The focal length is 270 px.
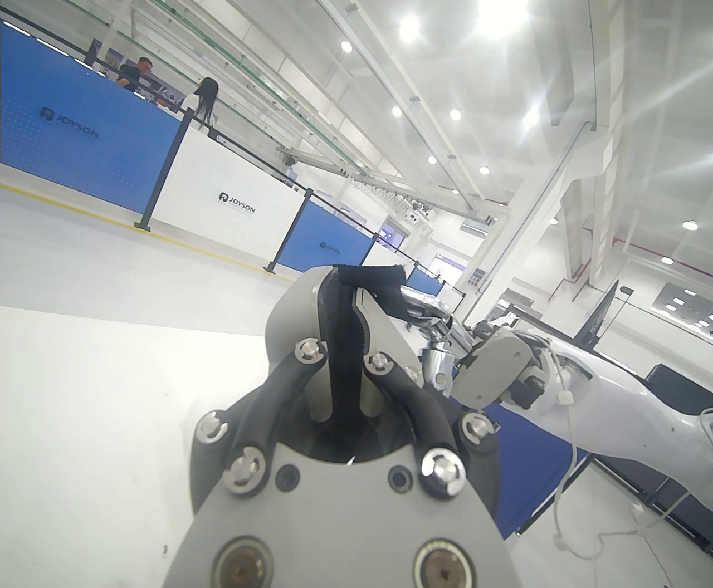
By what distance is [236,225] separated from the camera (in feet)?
9.645

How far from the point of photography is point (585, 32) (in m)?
2.376

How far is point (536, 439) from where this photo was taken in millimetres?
976

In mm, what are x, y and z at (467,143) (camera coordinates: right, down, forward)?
(2200, -2729, 4741)

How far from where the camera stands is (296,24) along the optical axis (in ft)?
13.399

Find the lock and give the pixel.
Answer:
[423,307]

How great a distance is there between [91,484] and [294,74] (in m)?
6.876

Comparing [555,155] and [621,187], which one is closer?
[555,155]

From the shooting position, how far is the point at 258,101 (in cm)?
538.7

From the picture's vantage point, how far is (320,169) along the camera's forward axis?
6.384 metres

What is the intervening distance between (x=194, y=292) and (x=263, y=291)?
854 millimetres

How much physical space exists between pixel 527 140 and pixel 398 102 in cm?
209.9

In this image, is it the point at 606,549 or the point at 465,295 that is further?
the point at 465,295

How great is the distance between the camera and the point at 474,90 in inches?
145.88

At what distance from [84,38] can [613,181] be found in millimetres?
8078

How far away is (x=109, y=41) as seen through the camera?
340.2 cm

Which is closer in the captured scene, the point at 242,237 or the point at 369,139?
the point at 242,237

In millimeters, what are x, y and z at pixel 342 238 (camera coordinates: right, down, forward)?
(-48, -731, 3522)
